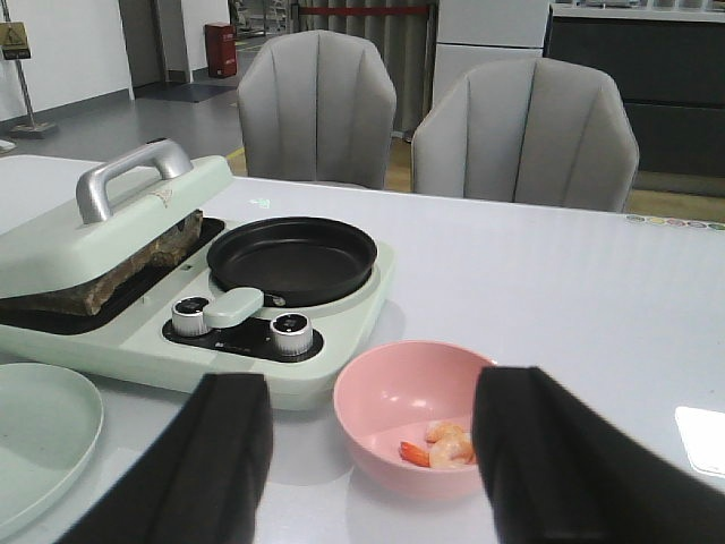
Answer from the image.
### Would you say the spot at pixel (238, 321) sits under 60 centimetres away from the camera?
Yes

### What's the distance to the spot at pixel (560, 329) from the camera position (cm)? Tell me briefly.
About 57.2 centimetres.

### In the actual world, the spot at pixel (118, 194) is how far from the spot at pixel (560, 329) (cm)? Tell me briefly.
Estimated: 45.5 centimetres.

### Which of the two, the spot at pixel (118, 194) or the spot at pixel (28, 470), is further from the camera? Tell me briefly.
The spot at pixel (118, 194) is farther.

